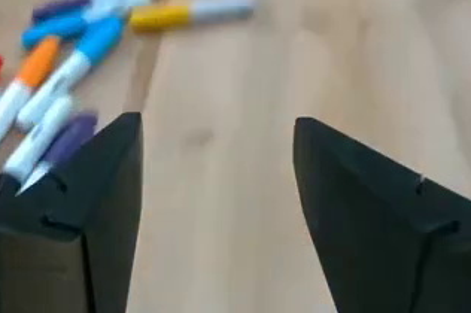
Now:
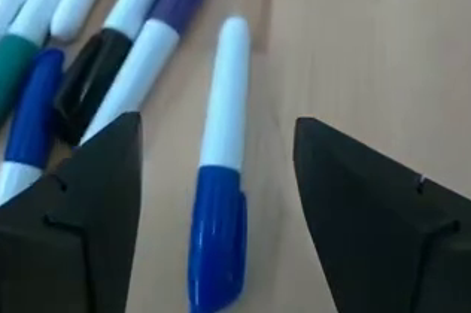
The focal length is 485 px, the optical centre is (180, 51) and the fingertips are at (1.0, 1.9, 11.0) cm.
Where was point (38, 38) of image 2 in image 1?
out of view
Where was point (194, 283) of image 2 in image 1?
out of view
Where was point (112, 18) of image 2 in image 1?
[9, 164]
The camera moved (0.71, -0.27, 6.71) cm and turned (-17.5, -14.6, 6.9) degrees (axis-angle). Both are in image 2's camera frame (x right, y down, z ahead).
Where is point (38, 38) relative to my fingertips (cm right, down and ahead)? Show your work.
Same point in image 1: out of view, so can't triangulate
Depth ≈ 16.2 cm
Right of the camera = (x − centre x) × depth / focal length = (38 − 180) × 16.2 / 485 = -4.7 cm
Down from the camera = (y − centre y) × depth / focal length = (38 − 51) × 16.2 / 485 = -0.4 cm
Offset = (right, down, depth) − fingertips = (-4.7, -0.4, 16.2) − (1.0, 1.9, 11.0) = (-5.7, -2.3, 5.2) cm
Between the fingers? no
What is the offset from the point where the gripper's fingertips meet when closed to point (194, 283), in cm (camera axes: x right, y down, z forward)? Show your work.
Same point in image 1: out of view, so can't triangulate
Depth ≈ 12.3 cm
Right of the camera = (x − centre x) × depth / focal length = (194 − 180) × 12.3 / 485 = 0.4 cm
Down from the camera = (y − centre y) × depth / focal length = (283 − 51) × 12.3 / 485 = 5.9 cm
Offset = (right, down, depth) − fingertips = (0.4, 5.9, 12.3) − (1.0, 1.9, 11.0) = (-0.6, 4.0, 1.3) cm
Between the fingers? no
